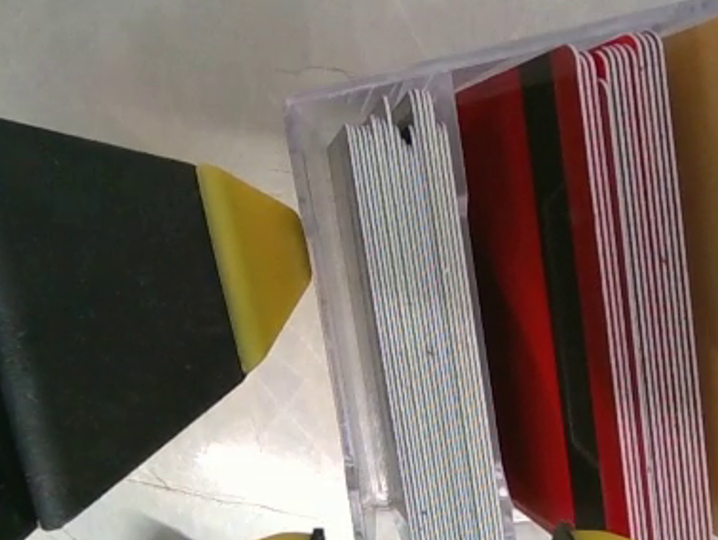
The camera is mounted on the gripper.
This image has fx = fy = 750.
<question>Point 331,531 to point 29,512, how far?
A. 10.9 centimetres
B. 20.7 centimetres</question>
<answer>A</answer>
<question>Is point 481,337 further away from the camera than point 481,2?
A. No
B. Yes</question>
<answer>A</answer>
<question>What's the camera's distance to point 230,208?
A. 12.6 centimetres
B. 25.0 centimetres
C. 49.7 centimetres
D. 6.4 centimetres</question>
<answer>A</answer>
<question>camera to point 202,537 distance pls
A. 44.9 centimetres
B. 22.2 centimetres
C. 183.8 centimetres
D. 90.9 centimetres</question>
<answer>B</answer>
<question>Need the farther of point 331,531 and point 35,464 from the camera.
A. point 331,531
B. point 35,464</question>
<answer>A</answer>
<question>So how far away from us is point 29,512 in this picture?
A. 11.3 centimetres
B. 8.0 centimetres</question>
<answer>A</answer>
